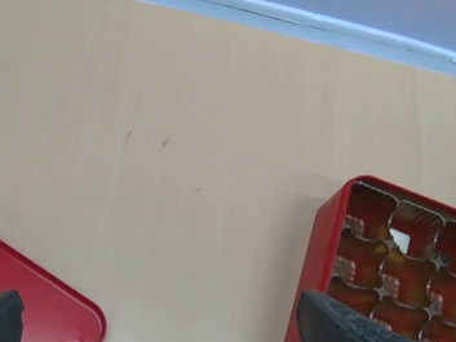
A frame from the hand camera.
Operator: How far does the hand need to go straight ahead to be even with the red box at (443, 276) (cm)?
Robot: 16.7cm
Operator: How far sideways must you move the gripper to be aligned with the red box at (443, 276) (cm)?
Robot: 23.2cm right
